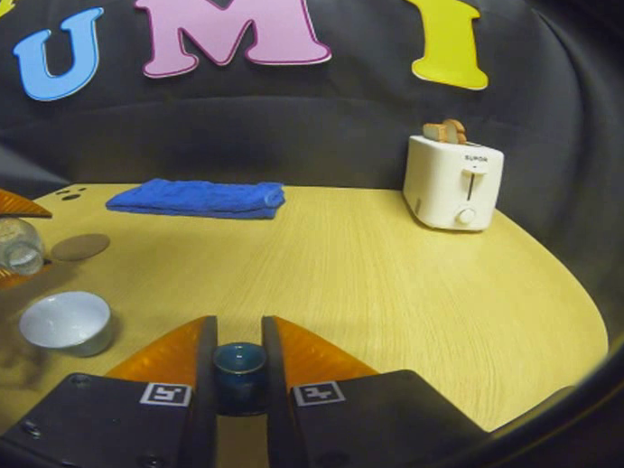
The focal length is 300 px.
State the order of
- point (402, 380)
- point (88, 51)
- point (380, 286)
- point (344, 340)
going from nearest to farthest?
1. point (402, 380)
2. point (344, 340)
3. point (380, 286)
4. point (88, 51)

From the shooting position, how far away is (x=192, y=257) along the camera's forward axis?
0.37m

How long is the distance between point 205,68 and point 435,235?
56.4 centimetres

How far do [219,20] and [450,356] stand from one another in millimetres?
692

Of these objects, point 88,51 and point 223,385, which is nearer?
point 223,385

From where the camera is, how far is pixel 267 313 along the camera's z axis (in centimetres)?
28.4

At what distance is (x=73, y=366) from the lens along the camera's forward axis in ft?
0.55

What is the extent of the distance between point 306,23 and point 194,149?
0.41 metres

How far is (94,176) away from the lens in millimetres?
620

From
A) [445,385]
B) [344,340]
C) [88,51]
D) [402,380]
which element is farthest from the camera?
[88,51]

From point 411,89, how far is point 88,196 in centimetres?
82.9

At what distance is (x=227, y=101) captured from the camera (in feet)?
1.70

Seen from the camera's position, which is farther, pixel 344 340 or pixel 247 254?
pixel 247 254

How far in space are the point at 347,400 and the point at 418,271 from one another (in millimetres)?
323

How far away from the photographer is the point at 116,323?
0.23 metres

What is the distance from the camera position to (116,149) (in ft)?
1.87

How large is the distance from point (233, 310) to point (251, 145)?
43.9 cm

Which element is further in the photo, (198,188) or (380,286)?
(198,188)

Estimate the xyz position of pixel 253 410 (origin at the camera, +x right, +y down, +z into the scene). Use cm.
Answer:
(-1.8, 8.1, 9.4)

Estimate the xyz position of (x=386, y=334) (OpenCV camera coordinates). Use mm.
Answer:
(78, 110, 263)

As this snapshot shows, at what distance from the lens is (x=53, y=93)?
42.4 centimetres

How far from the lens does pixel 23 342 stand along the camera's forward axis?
0.533 feet

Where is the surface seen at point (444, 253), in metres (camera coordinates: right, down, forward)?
(0.206, 0.035, 0.409)
